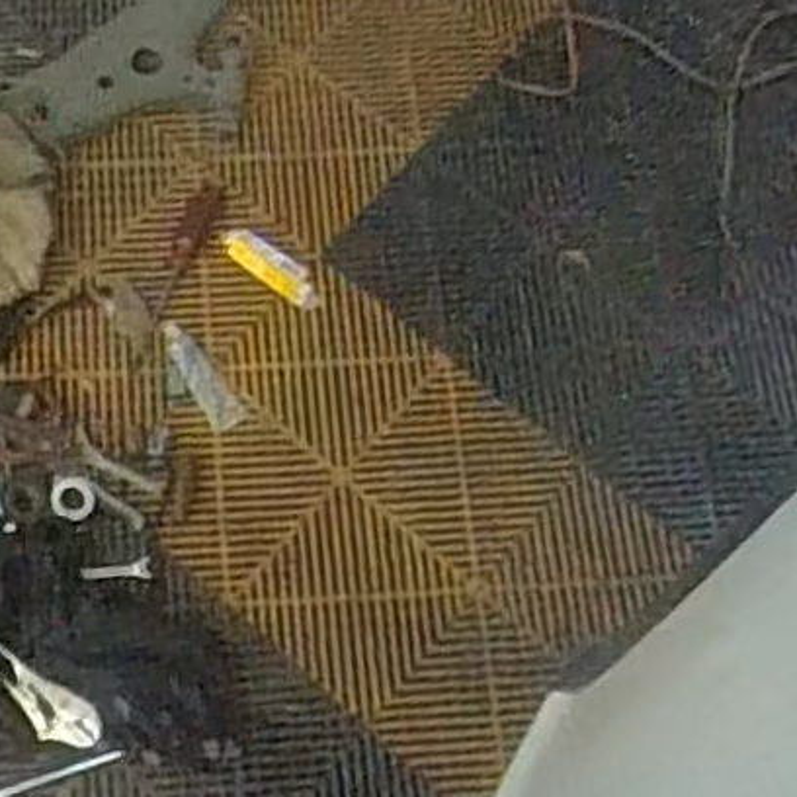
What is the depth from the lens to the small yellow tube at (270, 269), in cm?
153.1
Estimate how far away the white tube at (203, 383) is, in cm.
147.7
